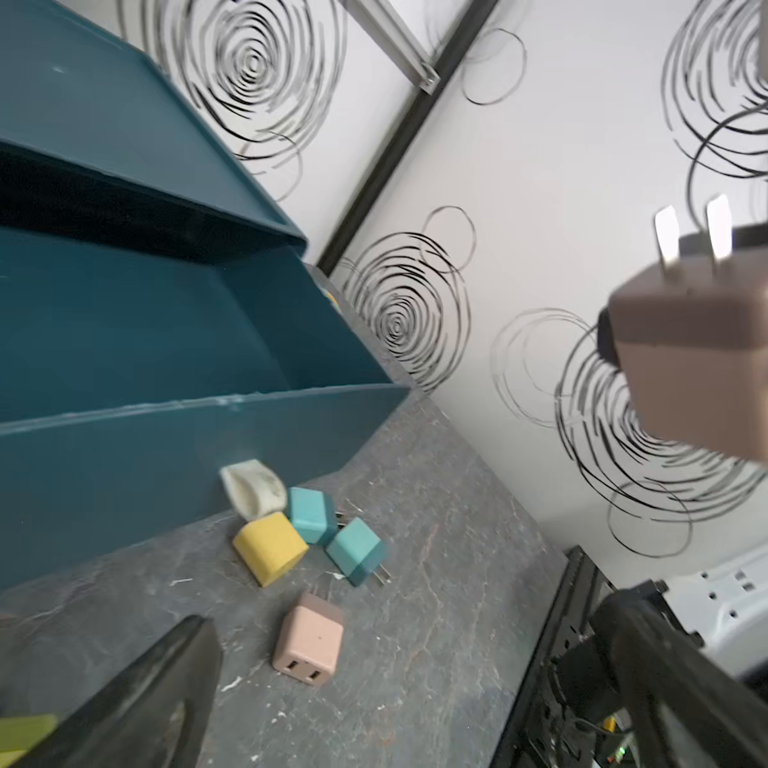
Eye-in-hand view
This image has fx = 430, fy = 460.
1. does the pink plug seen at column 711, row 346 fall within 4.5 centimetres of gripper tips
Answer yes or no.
No.
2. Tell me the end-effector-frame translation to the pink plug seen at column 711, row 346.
Right by 7.1 centimetres, then up by 5.0 centimetres, then forward by 3.5 centimetres.
